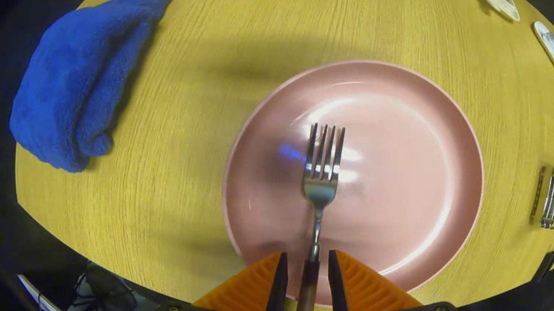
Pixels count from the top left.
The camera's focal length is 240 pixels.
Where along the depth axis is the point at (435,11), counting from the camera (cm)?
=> About 18.1cm.
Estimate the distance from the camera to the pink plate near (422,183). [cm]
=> About 16.9cm.
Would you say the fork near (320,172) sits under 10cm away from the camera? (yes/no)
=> No.
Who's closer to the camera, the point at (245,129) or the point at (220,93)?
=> The point at (245,129).
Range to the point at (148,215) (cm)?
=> About 18.1cm.
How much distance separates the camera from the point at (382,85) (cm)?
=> About 16.0cm.
